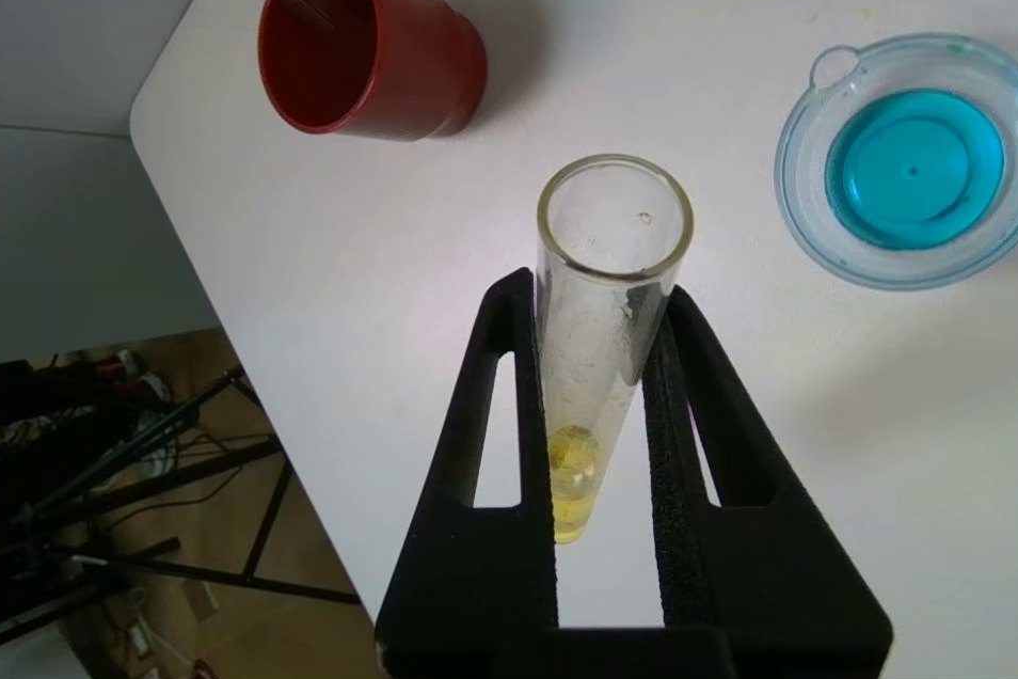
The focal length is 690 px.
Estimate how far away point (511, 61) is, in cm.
36.8
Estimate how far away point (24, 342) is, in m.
0.795
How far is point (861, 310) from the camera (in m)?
0.292
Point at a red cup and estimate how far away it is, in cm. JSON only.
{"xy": [378, 75], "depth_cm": 29.8}
